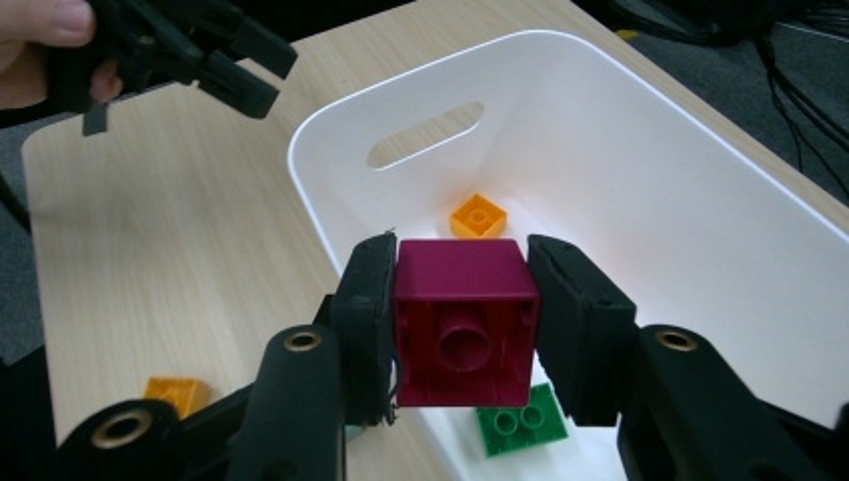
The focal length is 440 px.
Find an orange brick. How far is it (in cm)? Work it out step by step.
Position in the image: (477, 217)
Edge pixels: (449, 215), (507, 215)
Size in pixels = 507 - 449 = 58 px
True size ≈ 4.3 cm
Depth = focal length * true size / size in pixels = 440 * 4.3 / 58 = 32.6 cm
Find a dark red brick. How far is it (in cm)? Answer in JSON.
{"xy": [461, 319], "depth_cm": 8.9}
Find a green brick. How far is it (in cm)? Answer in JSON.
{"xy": [519, 421], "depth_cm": 25.3}
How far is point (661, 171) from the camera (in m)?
0.236
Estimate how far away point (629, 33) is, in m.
1.481
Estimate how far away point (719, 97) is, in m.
1.329
